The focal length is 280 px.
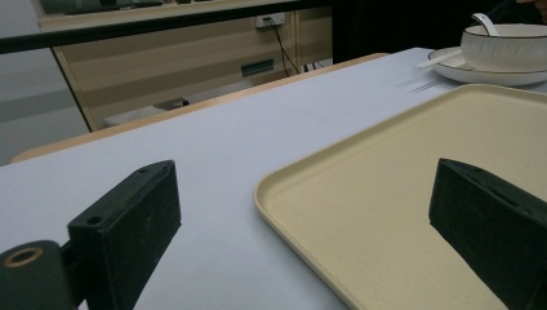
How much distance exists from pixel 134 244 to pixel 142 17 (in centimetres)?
123.5

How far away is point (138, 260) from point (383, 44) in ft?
4.473

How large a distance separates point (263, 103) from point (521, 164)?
30.6 centimetres

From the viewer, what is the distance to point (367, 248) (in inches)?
7.05

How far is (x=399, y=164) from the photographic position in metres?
0.255

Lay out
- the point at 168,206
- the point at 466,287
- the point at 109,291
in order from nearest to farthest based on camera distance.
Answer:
the point at 109,291 < the point at 168,206 < the point at 466,287

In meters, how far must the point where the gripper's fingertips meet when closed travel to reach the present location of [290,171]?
0.139

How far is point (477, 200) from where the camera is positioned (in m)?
0.075

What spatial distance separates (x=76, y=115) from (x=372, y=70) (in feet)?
3.656

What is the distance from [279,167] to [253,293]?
0.113m

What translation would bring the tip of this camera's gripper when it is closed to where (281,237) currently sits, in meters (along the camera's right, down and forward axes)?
(-0.004, 0.049, 0.076)

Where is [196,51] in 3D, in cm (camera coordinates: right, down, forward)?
(-35.1, -48.1, 129.6)

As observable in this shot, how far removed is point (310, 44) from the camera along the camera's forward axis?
158.3cm

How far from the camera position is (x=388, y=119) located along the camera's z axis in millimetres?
312

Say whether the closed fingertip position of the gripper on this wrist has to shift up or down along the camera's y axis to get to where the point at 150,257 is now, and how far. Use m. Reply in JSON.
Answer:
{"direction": "down", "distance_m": 0.021}

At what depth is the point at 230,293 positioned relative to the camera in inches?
6.32

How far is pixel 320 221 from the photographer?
0.202 m

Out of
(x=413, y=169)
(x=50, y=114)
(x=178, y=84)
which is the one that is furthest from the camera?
(x=178, y=84)

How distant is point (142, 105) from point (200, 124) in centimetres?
104.1

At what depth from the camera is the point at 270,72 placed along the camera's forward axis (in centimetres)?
153.8

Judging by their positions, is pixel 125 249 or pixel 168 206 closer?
pixel 125 249

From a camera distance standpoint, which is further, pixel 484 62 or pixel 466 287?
pixel 484 62

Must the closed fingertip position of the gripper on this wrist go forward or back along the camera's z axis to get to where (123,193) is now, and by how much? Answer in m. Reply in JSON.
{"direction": "back", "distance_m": 0.042}

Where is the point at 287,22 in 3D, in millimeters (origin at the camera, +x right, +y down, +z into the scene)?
(78, -692, 1463)

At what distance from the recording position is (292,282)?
164 mm

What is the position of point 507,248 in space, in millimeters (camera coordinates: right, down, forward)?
(57, 23, 67)

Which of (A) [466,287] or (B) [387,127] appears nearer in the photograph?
(A) [466,287]
